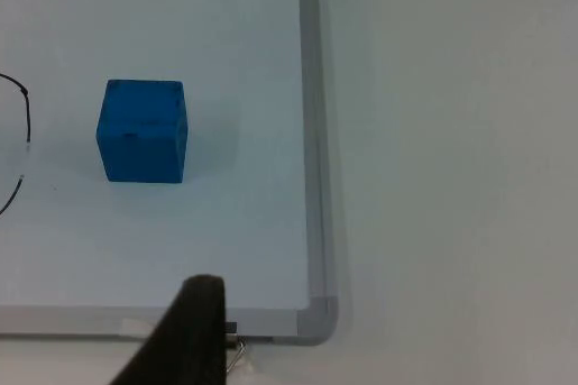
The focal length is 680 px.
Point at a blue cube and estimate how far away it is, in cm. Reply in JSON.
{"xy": [141, 131], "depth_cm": 41.9}
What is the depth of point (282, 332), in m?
0.390
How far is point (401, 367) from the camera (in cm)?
38.2
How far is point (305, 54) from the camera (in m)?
0.537
